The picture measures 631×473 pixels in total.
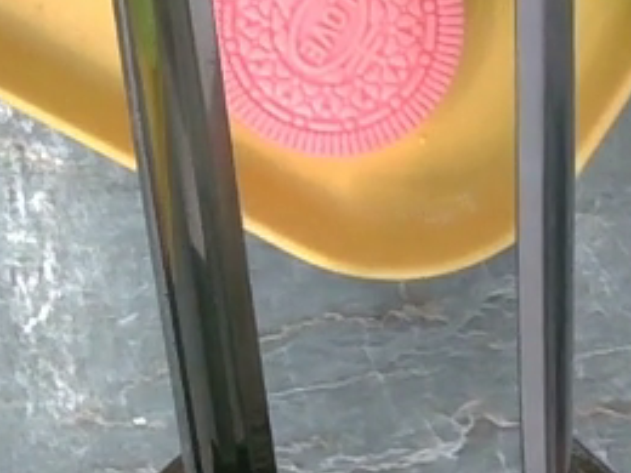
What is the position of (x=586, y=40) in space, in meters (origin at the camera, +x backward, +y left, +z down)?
(-0.176, -0.046, -0.033)

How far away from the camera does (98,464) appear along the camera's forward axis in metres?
0.213

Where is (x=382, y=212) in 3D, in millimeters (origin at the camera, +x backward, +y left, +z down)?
(-185, -12, -4)

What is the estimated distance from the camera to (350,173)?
0.607 ft

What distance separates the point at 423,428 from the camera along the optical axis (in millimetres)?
207

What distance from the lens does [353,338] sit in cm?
20.2

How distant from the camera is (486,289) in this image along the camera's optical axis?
7.77 inches

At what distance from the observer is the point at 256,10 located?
0.174 m

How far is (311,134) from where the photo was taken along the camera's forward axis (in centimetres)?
17.9

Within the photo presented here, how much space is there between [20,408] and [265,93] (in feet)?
0.273

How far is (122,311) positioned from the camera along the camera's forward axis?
203 millimetres

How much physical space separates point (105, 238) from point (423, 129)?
62 millimetres

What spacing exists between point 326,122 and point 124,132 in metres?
0.034

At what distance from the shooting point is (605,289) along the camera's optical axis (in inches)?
7.72

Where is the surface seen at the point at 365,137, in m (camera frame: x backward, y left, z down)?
(-0.178, -0.009, -0.016)
